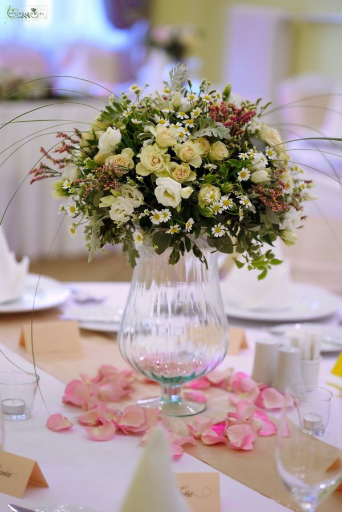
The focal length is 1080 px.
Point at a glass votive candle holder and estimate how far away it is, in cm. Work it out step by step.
Pixel: (312, 408)
Edges: (309, 386), (316, 435)
Size in pixels = √((316 - 309)² + (435 - 386)²) = 49 px
Real size ≈ 6.3 cm
Depth = focal length · real size / size in pixels = 1080 · 6.3 / 49 = 138.9 cm
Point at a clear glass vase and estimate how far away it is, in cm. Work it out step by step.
Pixel: (173, 324)
Edges: (170, 249), (171, 414)
Size in pixels = √((171 - 170)² + (414 - 249)²) = 165 px
Real size ≈ 24.6 cm
Depth = focal length · real size / size in pixels = 1080 · 24.6 / 165 = 161.0 cm
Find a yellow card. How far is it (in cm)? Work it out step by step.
Pixel: (52, 337)
Edges: (20, 338), (80, 338)
Size in pixels = 80 - 20 = 60 px
Real size ≈ 10.7 cm
Depth = focal length · real size / size in pixels = 1080 · 10.7 / 60 = 192.6 cm
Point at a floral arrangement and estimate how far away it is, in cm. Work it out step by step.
Pixel: (180, 176)
Edges: (32, 169), (308, 192)
Size in pixels = √((308 - 32)² + (192 - 169)²) = 277 px
Real size ≈ 39.5 cm
Depth = focal length · real size / size in pixels = 1080 · 39.5 / 277 = 154.0 cm
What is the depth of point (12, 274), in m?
2.14
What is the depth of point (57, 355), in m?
1.90
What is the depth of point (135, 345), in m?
1.60
